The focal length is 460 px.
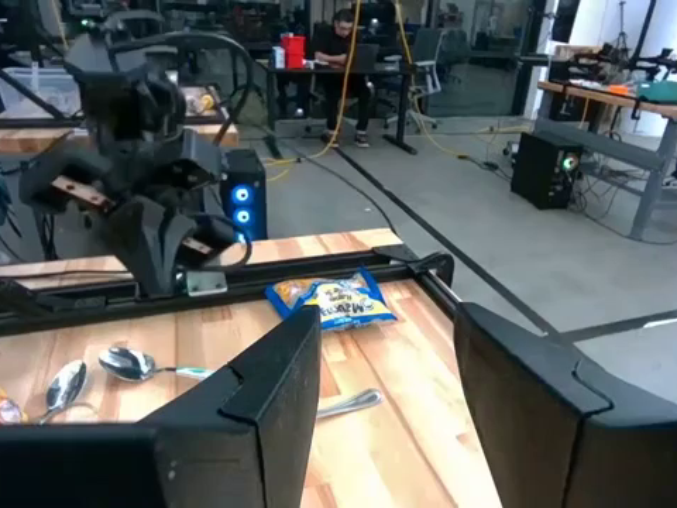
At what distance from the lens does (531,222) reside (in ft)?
10.189

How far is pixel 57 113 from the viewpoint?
144.6 centimetres

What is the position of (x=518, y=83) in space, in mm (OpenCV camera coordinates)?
(2086, -1969, 5209)

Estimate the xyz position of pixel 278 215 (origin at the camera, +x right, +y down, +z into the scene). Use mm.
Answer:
(-380, -249, 2960)

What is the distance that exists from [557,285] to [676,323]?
54.4cm

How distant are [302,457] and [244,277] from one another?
1.944ft

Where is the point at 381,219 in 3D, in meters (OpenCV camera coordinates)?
(0.281, -0.224, 2.967)

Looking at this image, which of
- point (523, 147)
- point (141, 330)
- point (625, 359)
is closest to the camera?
point (141, 330)

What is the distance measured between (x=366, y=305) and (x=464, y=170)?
12.339 feet

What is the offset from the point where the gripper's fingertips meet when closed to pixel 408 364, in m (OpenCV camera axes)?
(0.068, 0.112, 0.428)

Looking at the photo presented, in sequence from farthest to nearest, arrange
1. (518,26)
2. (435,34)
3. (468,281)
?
1. (518,26)
2. (435,34)
3. (468,281)

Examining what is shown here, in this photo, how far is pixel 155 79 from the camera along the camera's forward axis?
16.33 inches

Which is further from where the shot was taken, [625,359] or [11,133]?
[625,359]

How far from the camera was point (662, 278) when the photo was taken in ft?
8.087

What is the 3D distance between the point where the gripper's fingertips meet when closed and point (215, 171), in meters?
0.344

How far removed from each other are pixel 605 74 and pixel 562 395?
3.848 metres

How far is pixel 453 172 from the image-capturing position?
13.077ft

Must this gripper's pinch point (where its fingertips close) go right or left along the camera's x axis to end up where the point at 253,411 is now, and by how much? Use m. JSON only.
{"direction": "left", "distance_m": 0.026}

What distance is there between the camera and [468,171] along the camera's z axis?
13.281ft

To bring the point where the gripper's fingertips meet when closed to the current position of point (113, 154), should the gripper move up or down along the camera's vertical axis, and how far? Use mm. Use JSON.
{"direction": "up", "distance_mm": 104}

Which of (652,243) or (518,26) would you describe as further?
(518,26)

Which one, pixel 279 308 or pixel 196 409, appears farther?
pixel 279 308

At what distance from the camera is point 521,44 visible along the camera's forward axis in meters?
4.885

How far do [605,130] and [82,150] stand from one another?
148.65 inches

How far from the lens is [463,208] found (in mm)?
3263

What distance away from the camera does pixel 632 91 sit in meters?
2.830

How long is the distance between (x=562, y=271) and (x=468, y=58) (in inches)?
134.90
